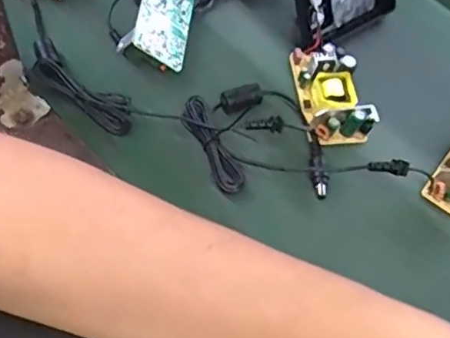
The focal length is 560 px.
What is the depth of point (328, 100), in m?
0.36
